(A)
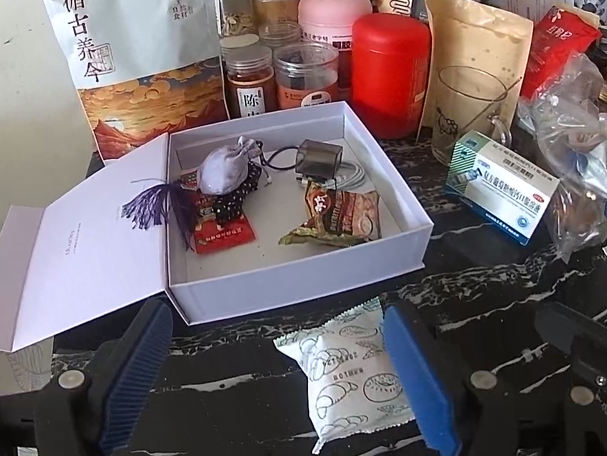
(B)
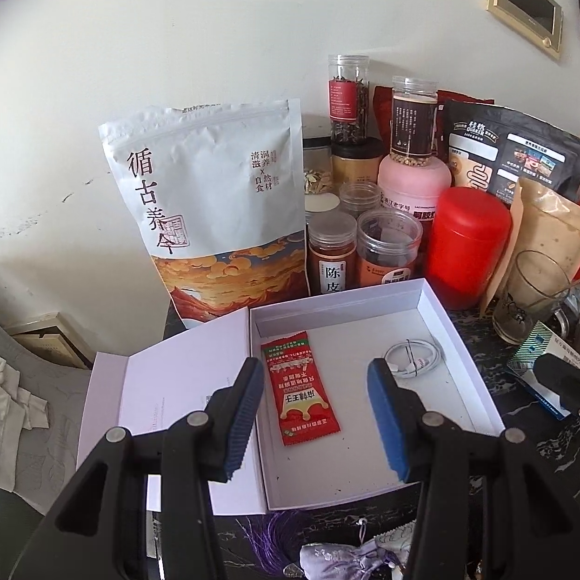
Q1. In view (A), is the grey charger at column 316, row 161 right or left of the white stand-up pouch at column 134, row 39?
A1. right

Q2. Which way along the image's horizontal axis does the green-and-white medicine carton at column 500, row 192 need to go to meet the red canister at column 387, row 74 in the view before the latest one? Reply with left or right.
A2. left

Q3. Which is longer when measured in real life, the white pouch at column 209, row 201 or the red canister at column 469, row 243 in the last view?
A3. the white pouch

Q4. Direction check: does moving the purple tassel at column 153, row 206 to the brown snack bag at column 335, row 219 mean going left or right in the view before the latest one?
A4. right

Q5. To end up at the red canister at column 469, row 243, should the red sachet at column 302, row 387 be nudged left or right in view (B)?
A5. right

